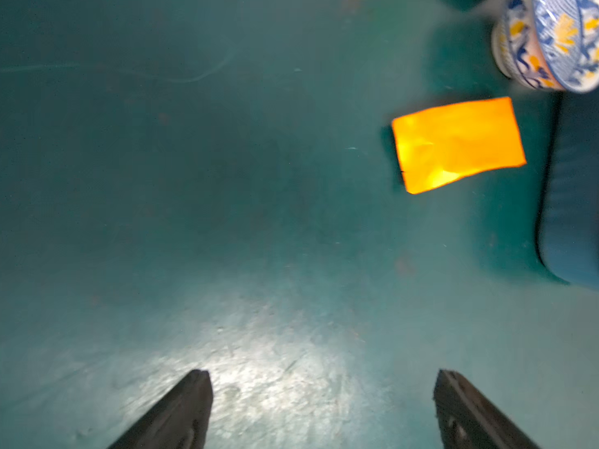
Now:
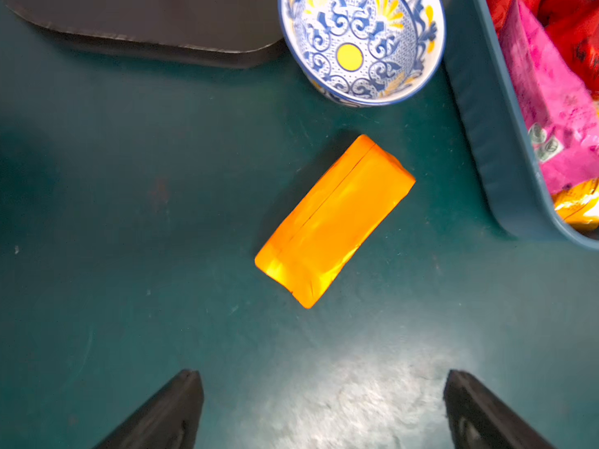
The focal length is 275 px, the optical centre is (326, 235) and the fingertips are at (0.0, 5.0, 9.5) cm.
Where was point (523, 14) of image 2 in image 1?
out of view
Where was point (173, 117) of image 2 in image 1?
out of view
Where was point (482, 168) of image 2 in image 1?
[551, 196]
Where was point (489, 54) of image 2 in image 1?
out of view
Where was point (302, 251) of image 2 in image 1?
[435, 143]
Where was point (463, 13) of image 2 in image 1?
out of view
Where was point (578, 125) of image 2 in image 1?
out of view
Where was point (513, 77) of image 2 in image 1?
out of view
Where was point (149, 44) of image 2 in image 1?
out of view
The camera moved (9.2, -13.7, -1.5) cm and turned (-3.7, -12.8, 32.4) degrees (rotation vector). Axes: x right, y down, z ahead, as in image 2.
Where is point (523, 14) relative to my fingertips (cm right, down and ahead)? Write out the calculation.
In image 1: out of view, so can't triangulate
Depth ≈ 19.1 cm
Right of the camera ≈ 13.8 cm
Down from the camera ≈ -14.4 cm
Offset = (right, down, depth) - fingertips = (13.8, -14.4, 19.1) - (0.0, 5.0, 9.5) = (13.8, -19.4, 9.6) cm
Between the fingers? no
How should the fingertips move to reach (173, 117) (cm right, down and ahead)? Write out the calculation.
In image 1: out of view, so can't triangulate
Depth ≈ 20.7 cm
Right of the camera ≈ -11.5 cm
Down from the camera ≈ -8.3 cm
Offset = (right, down, depth) - fingertips = (-11.5, -8.3, 20.7) - (0.0, 5.0, 9.5) = (-11.5, -13.3, 11.2) cm
Between the fingers? no
